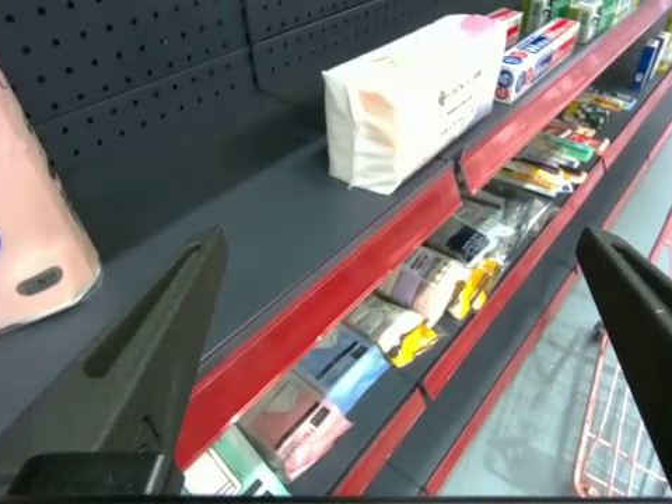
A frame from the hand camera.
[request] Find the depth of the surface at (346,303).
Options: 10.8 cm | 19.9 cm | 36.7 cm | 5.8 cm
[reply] 36.7 cm
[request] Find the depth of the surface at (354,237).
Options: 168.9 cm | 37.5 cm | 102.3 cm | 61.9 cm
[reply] 37.5 cm
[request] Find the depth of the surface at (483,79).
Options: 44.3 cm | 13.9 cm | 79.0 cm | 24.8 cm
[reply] 44.3 cm
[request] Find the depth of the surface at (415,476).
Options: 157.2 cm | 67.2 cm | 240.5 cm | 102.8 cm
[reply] 102.8 cm
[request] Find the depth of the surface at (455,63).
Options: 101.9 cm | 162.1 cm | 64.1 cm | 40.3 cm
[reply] 40.3 cm
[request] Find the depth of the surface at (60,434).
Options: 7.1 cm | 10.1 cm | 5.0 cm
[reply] 7.1 cm
